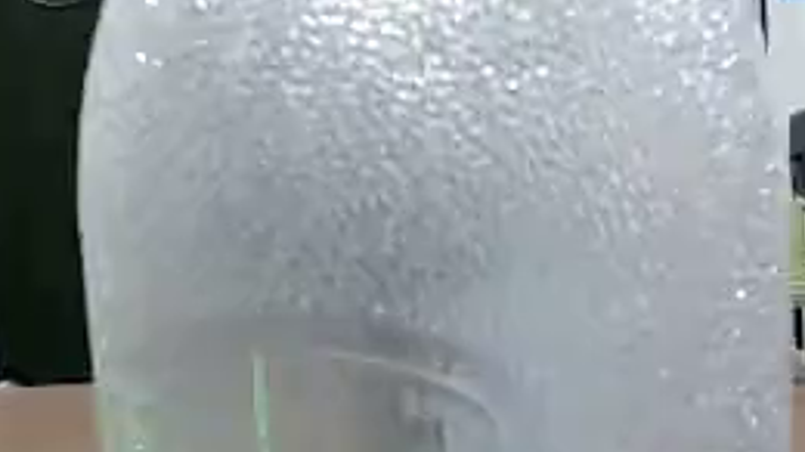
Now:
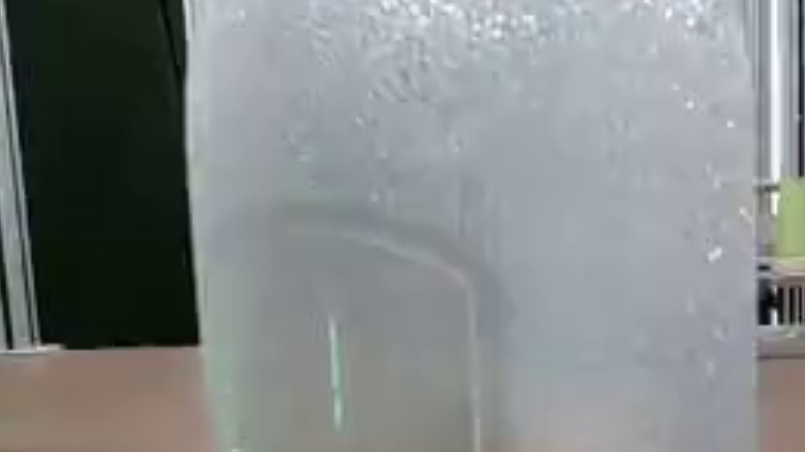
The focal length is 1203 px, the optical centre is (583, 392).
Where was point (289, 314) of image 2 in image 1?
[215, 436]
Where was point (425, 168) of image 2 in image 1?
[383, 254]
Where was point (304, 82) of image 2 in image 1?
[228, 147]
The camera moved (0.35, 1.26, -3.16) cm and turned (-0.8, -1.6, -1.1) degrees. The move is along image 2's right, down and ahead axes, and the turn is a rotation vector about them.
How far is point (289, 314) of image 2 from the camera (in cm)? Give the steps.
In image 1: (215, 436)
Lens distortion: small
Without the rotation = (215, 436) rotated by (0.8, 1.6, 1.1) degrees = (251, 412)
Shift in y = 412 - 314 = 98 px
Pixels from centre = 412 - 392 = 20 px
Depth = (focal length × move down - pixels from centre × move ahead) / shift = (1203 × 1.26 - 20 × (-3.16)) / 98 = (1515.78 - (-63.2)) / 98 = 1578.98 / 98 = 16.1 cm
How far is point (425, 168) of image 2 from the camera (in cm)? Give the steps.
In image 1: (383, 254)
Lens distortion: small
Without the rotation = (383, 254) rotated by (0.8, 1.6, 1.1) degrees = (420, 234)
Shift in y = 234 - 168 = 66 px
Pixels from centre = 234 - 392 = -158 px
Depth = (focal length × move down - pixels from centre × move ahead) / shift = (1203 × 1.26 - (-158) × (-3.16)) / 66 = (1515.78 - 499.28) / 66 = 1016.5 / 66 = 15.4 cm
